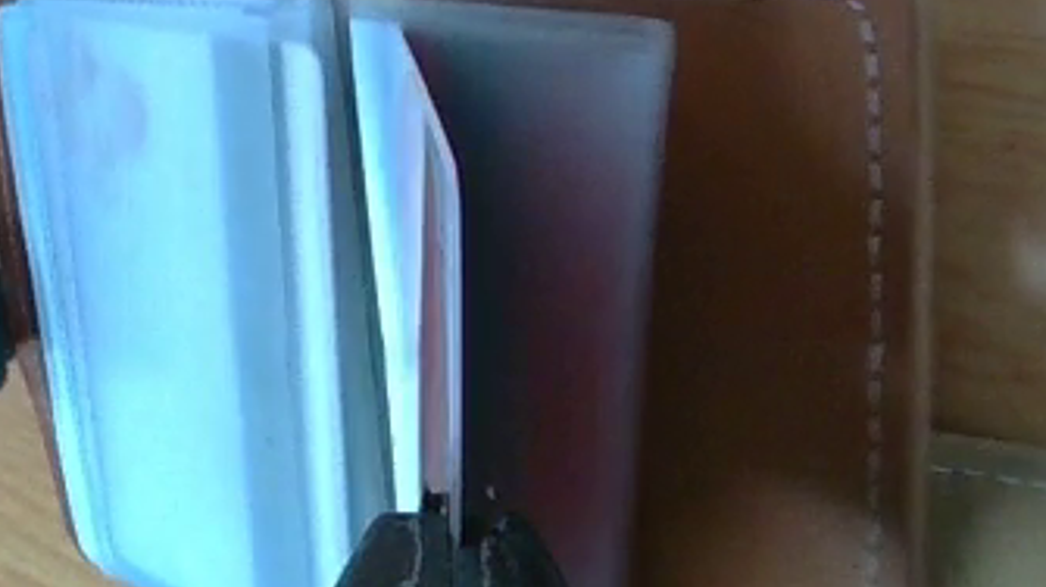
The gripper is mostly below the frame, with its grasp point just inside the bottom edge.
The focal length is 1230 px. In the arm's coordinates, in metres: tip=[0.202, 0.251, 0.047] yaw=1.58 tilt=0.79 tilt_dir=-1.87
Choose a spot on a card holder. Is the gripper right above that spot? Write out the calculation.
Card holder: at (822, 541)
Spot straight below the gripper: (643, 462)
Offset right in the picture ≈ 0.016 m
Offset up in the picture ≈ -0.002 m
Picture right, in the arm's axes = (cos(yaw), sin(yaw)) = (cos(1.58), sin(1.58)) = (-0.009, 1.000)
Picture up, in the arm's axes = (-sin(yaw), cos(yaw)) = (-1.000, -0.009)
Move = offset right × picture right + offset up × picture up = 0.016 × (-0.009, 1.000) + (-0.002) × (-1.000, -0.009) = (0.002, 0.016) m
Target = tip + move = (0.202, 0.251) + (0.002, 0.016) = (0.204, 0.267) m
Length of the move = √(0.002² + 0.016²) = 0.016 m
Lined up (within 0.02 m)? 0.016 < 0.02, so yes
